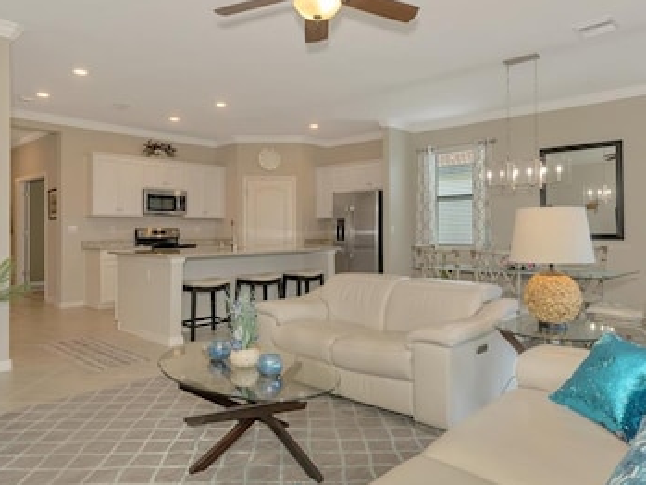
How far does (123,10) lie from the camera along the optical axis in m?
3.58

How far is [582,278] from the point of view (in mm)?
4665

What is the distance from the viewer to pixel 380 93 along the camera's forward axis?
5.86 metres

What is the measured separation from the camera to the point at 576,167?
19.9 ft

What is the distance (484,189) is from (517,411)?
5143 millimetres

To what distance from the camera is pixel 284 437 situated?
8.21 ft

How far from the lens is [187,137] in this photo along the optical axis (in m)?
8.38

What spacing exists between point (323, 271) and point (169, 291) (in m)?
2.41

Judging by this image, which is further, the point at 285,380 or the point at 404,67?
the point at 404,67

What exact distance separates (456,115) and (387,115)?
0.97 meters

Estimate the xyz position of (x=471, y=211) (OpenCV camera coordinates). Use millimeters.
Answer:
(2119, -446, 7057)

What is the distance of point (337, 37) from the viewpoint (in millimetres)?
4175

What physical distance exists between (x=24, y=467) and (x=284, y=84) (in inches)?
169

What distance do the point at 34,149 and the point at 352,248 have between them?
5456mm

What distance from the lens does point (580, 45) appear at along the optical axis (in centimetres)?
431

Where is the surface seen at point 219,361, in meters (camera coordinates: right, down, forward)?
(-0.58, 0.66, 2.76)

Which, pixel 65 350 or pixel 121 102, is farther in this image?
pixel 121 102

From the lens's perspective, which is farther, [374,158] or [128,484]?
[374,158]

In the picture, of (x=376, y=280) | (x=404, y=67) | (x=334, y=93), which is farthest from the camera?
(x=334, y=93)

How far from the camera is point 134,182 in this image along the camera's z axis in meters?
7.67

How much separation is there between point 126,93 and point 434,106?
3.85 meters

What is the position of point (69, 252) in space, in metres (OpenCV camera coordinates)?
(-3.76, 0.14, 7.26)

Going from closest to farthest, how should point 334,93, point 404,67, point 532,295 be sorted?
1. point 532,295
2. point 404,67
3. point 334,93
